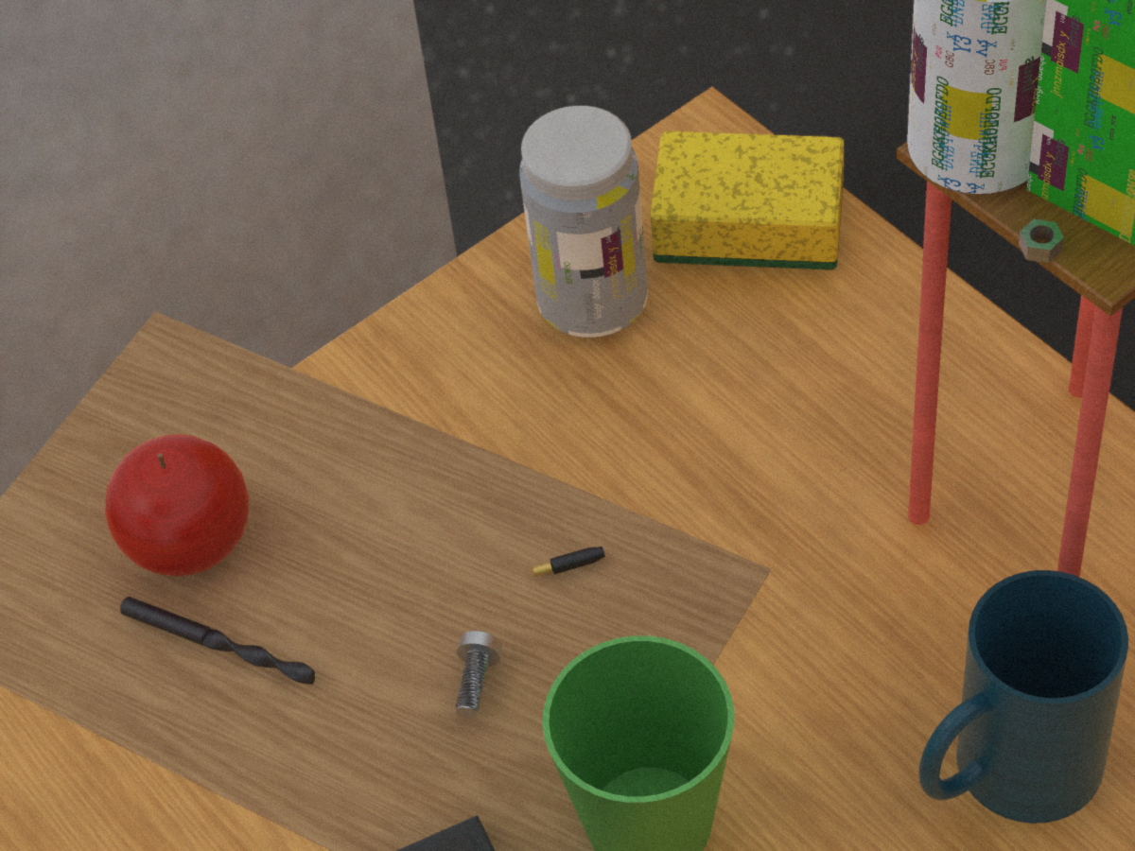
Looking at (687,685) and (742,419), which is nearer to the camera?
(687,685)

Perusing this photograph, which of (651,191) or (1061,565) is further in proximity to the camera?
(651,191)

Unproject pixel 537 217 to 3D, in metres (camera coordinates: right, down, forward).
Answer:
(-0.016, -0.112, 1.339)

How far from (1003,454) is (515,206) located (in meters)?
1.04

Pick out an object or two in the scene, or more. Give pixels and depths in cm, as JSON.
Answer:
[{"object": "nut", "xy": [1042, 233], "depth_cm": 105.3}, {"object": "mug", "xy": [1020, 731], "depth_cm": 114.1}]

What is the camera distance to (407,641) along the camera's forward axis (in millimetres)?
1297

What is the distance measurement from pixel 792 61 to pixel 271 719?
4.216 ft

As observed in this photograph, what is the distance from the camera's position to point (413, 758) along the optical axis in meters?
1.25

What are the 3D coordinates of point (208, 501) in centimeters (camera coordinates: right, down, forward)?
(-18.7, 4.0, 128.8)

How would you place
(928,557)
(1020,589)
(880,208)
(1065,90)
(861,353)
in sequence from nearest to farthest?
(1065,90), (1020,589), (928,557), (861,353), (880,208)

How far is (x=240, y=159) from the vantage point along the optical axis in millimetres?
1825

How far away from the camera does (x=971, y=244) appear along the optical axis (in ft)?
7.35

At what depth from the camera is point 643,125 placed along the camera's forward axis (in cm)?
236.2

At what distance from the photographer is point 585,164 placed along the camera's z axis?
131.4 centimetres

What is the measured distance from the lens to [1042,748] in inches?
45.21

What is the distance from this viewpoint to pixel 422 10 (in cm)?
248.1

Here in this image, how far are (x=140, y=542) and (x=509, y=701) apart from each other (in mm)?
210

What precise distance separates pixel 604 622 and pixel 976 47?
0.42 m
